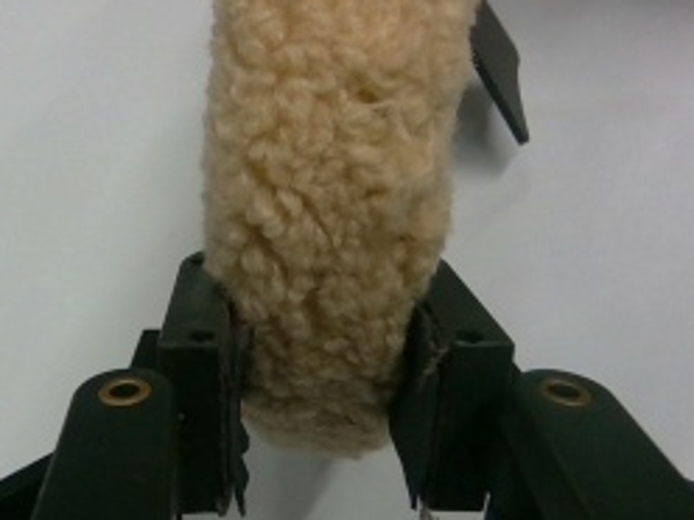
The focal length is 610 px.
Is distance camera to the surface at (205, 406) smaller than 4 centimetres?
No
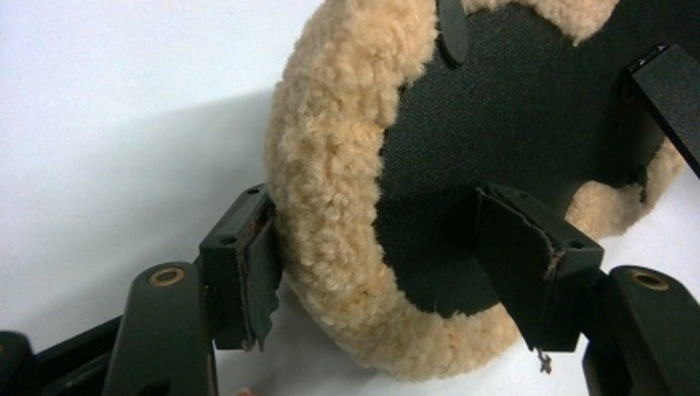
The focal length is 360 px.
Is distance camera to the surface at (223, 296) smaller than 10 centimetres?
Yes
